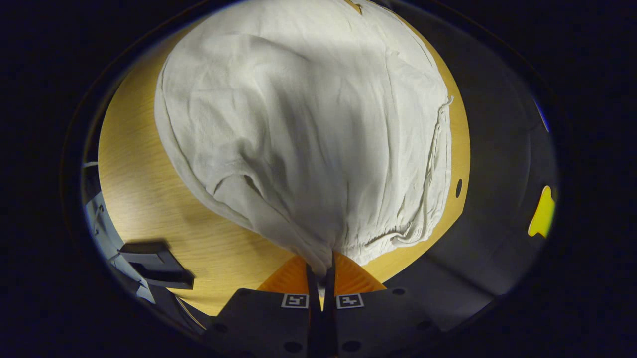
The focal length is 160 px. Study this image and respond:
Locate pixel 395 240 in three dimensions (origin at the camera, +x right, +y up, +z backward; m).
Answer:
(0.095, -0.082, -0.172)

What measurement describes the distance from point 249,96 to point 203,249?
14.5 cm

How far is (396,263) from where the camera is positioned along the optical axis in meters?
0.236

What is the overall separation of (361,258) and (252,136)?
0.596 feet

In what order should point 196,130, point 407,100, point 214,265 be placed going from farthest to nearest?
point 407,100 > point 214,265 > point 196,130

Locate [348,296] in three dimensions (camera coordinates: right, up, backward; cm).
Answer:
(1.5, -6.6, -6.1)

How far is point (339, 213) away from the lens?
0.463 feet

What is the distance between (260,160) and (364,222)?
11.8cm

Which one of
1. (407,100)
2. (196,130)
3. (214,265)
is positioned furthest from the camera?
(407,100)

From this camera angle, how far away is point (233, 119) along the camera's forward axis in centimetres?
9.2

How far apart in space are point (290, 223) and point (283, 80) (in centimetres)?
13.1

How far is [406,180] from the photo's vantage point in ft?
0.555

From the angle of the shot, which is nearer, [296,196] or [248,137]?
[248,137]

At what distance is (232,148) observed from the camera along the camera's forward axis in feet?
0.316

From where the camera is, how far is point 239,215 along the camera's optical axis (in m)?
0.106

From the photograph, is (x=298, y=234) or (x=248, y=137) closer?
(x=248, y=137)

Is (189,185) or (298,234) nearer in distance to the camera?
(189,185)

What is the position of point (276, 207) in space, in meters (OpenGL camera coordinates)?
(-0.032, -0.021, -0.117)

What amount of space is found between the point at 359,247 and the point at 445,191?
0.661ft

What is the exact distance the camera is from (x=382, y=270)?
8.62 inches

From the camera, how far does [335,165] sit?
0.431 feet

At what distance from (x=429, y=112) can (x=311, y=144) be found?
20.7cm

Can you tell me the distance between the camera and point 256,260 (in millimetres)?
120
